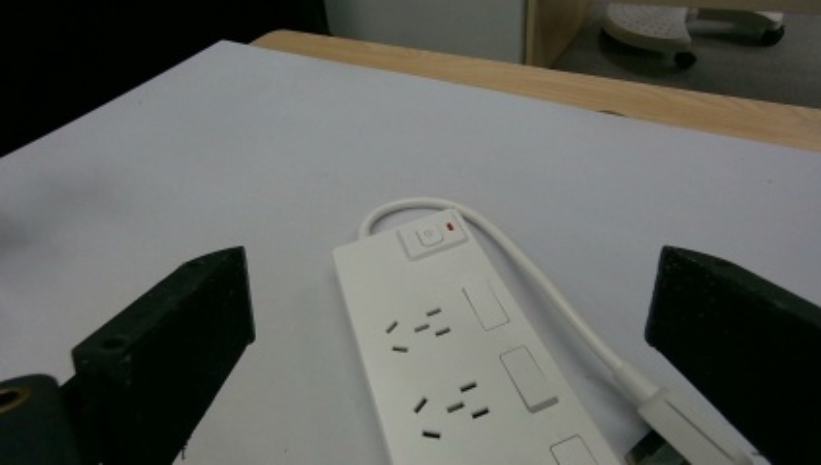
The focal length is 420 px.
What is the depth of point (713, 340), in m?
0.078
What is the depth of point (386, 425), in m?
0.186
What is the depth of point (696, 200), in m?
0.280
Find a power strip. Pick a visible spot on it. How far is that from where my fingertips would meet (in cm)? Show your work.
Where the fingertips would meet: at (443, 256), depth ≈ 11.2 cm
Power strip: at (465, 340), depth ≈ 20.8 cm
Forward = object depth - fingertip depth = 20.8 - 11.2 = 9.6 cm
Right of the fingertips ≈ 1.9 cm
Down from the fingertips ≈ 4.7 cm
Straight-line distance = √(forward² + right² + down²) = √(9.6² + 1.9² + 4.7²) = 10.9 cm
